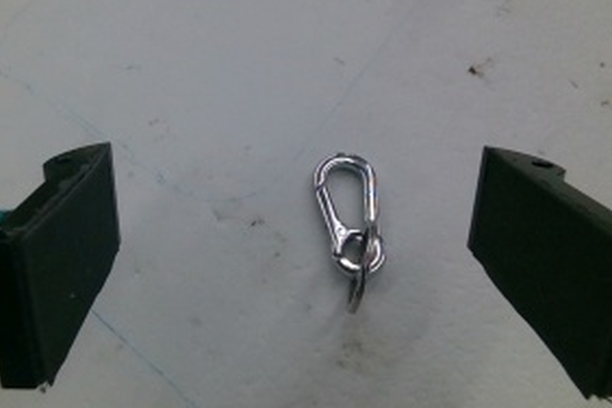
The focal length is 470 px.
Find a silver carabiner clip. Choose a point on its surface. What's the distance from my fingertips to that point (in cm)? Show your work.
Where the fingertips would meet: pixel (287, 178), depth ≈ 11.4 cm
Silver carabiner clip: pixel (357, 265), depth ≈ 16.5 cm
Ahead = object depth - fingertip depth = 16.5 - 11.4 = 5.1 cm
Right of the fingertips ≈ 2.9 cm
Down from the fingertips ≈ 3.4 cm
Distance = √(ahead² + right² + down²) = √(5.1² + 2.9² + 3.4²) = 6.8 cm
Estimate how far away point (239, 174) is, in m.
0.190
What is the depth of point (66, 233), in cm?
7.9
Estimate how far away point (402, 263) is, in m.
0.164
